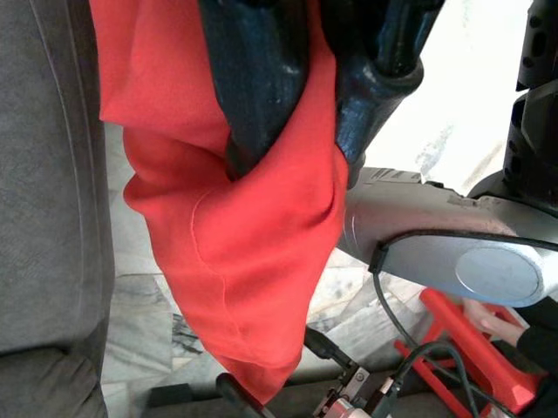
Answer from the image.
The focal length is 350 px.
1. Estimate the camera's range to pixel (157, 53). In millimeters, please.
about 77 millimeters
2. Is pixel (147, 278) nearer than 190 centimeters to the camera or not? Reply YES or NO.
YES
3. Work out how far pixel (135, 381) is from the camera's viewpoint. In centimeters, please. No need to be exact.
about 111 centimeters
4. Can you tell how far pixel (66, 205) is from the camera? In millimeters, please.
about 390 millimeters
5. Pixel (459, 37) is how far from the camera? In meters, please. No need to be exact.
about 0.90 meters
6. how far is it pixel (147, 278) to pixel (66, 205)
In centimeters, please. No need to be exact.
about 60 centimeters
